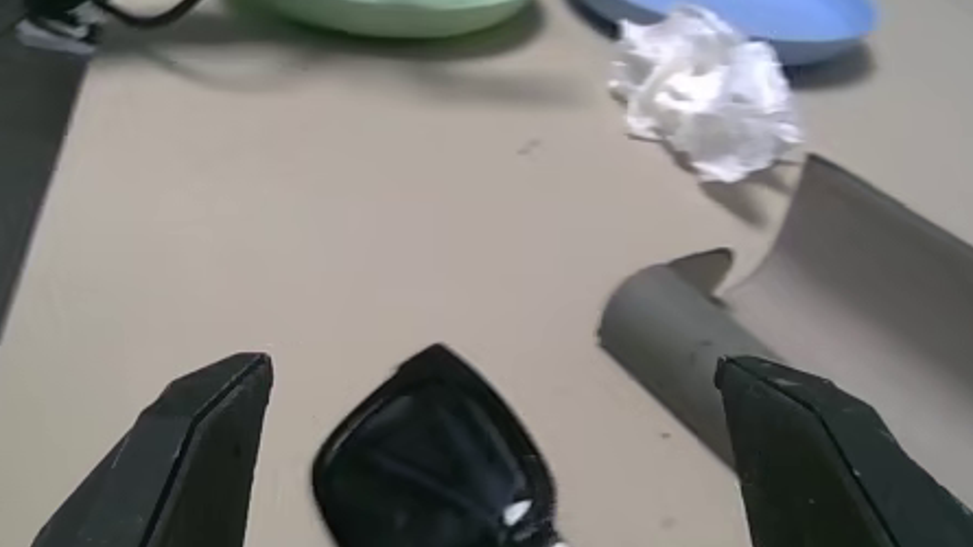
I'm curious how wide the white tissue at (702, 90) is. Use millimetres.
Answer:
The white tissue at (702, 90) is approximately 67 mm in width.
